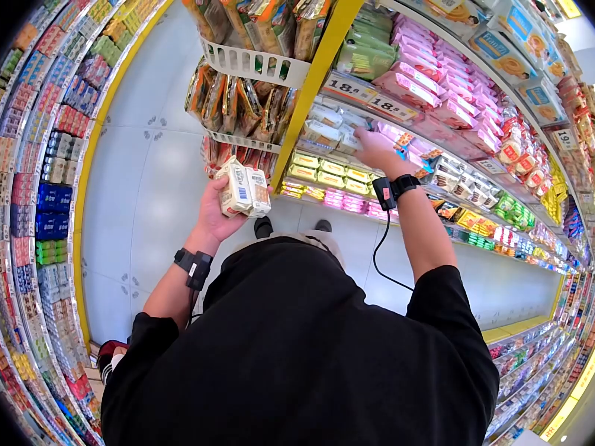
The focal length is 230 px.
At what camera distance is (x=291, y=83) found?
39.5 cm

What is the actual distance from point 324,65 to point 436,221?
355 mm

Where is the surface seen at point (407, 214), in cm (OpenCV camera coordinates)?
(22.1, -1.8, 42.5)

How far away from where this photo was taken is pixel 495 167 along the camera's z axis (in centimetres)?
42.3

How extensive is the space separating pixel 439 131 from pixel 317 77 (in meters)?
0.28

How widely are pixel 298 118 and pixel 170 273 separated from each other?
1.410ft

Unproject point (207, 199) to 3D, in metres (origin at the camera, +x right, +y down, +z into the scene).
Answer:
(-0.174, -0.046, 0.418)

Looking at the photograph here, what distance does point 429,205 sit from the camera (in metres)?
0.41

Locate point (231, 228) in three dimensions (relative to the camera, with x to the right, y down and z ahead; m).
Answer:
(-0.139, 0.011, 0.467)

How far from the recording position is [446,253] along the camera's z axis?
1.188ft

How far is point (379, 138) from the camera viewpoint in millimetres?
501

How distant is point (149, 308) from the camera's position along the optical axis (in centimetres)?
34.4

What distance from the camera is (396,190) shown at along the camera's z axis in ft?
1.47

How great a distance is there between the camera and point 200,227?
0.42 meters

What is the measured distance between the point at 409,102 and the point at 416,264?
1.022 feet

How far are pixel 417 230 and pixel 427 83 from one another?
281mm

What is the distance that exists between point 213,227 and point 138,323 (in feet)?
0.79

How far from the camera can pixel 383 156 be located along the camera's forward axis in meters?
0.48
